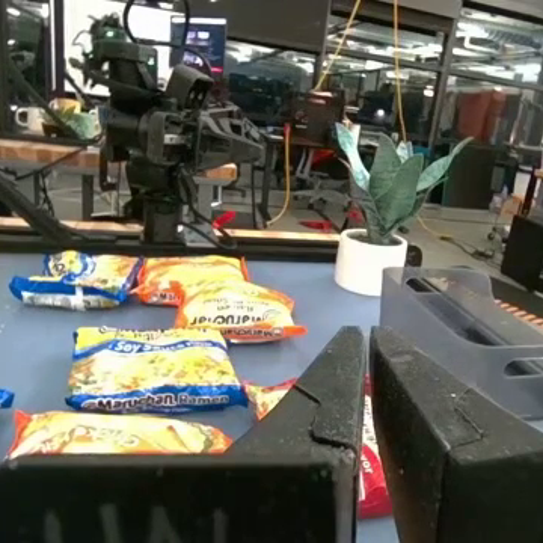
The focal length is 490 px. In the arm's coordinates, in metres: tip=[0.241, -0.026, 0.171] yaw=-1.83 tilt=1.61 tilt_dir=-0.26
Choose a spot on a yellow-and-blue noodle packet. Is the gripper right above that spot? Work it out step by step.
Yellow-and-blue noodle packet: pixel (159, 371)
Where the gripper would land: below the picture
Gap right in the picture: about -0.117 m
Gap up in the picture: about 0.236 m
Picture right, in the arm's axes = (cos(yaw), sin(yaw)) = (cos(-1.83), sin(-1.83)) = (-0.256, -0.967)
Picture up, in the arm's axes = (-sin(yaw), cos(yaw)) = (0.967, -0.256)
Move = gap right * picture right + gap up * picture up = -0.117 * (-0.256, -0.967) + 0.236 * (0.967, -0.256) = (0.258, 0.053) m
Target = tip + move = (0.241, -0.026) + (0.258, 0.053) = (0.499, 0.027) m
Distance to move = sqrt(0.258^2 + 0.053^2) = 0.263 m
Lined up (within 0.02 m)? 0.263 >= 0.02, so no
